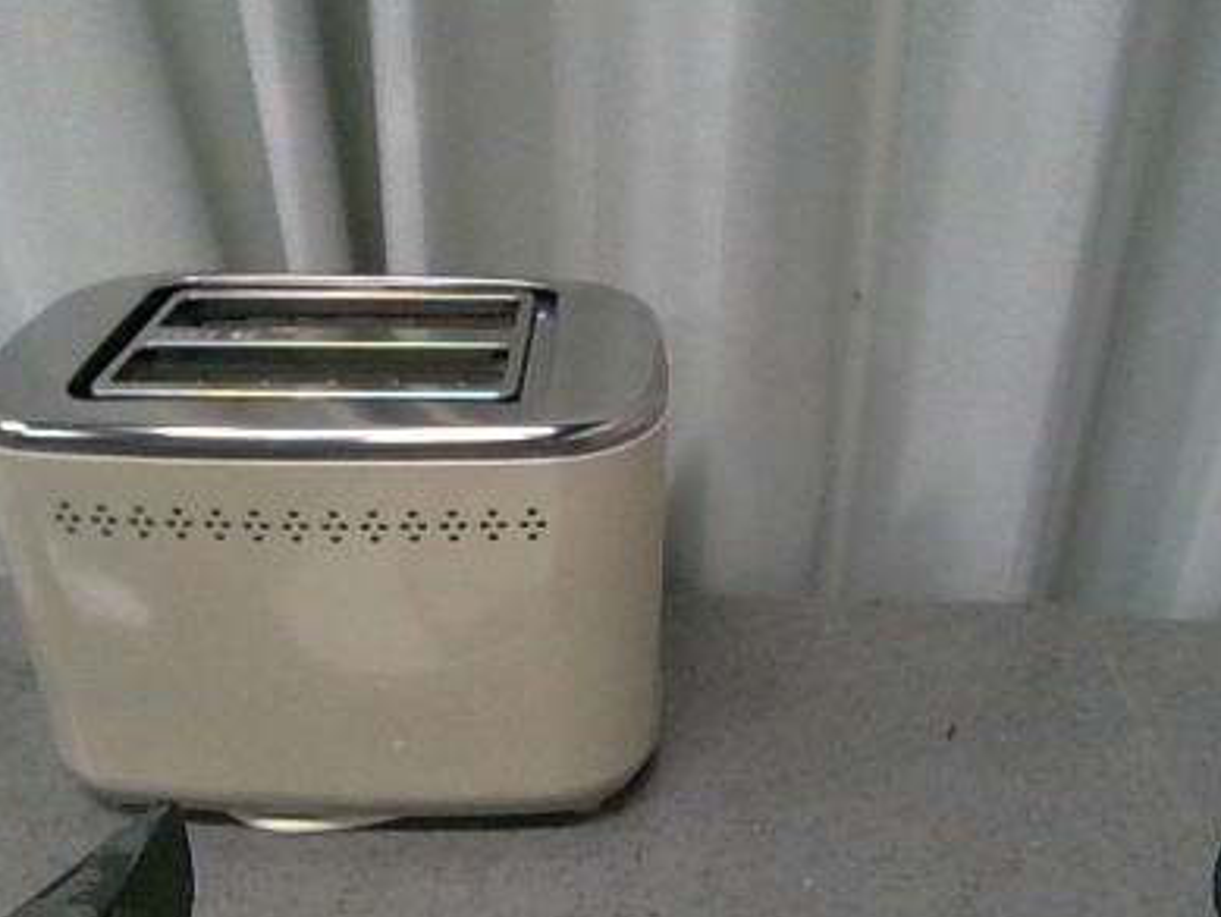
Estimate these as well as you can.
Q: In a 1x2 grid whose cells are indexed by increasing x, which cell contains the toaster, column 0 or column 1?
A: Column 0.
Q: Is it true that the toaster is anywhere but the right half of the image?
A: Yes.
